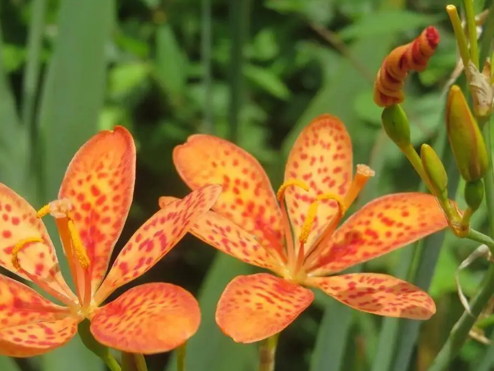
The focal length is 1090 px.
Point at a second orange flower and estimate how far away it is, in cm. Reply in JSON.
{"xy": [304, 229], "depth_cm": 17.3}
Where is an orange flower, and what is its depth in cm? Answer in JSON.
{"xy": [39, 264], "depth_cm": 17.5}
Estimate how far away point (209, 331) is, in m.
0.220
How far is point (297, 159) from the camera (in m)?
0.184
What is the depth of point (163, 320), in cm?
14.1
